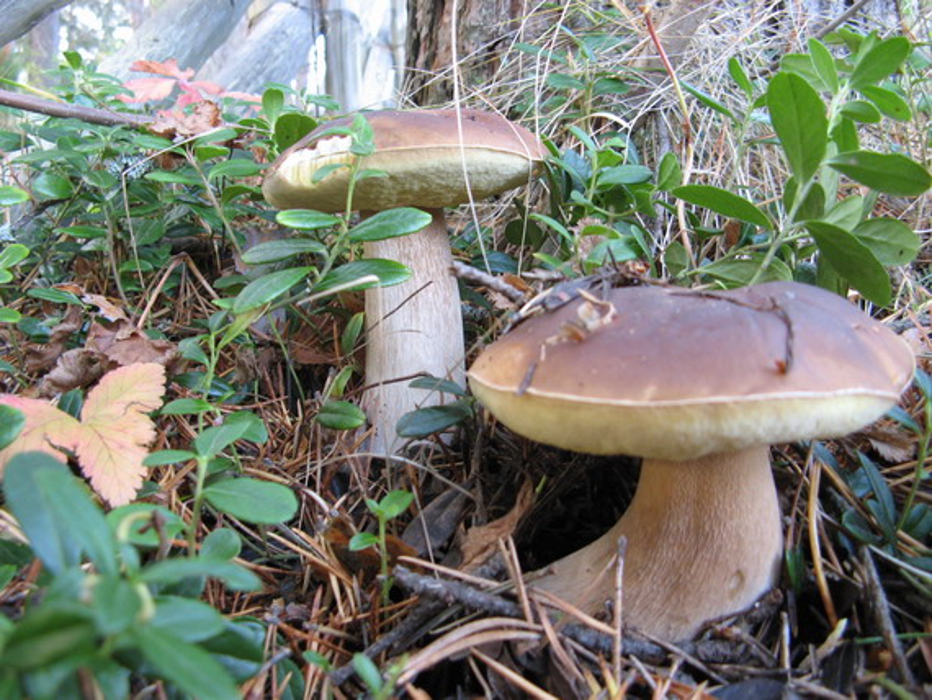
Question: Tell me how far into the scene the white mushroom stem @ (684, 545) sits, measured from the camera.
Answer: 19.1 centimetres

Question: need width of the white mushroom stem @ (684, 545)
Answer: 4.1 centimetres

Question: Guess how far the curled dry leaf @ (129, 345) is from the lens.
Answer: 26.9 centimetres

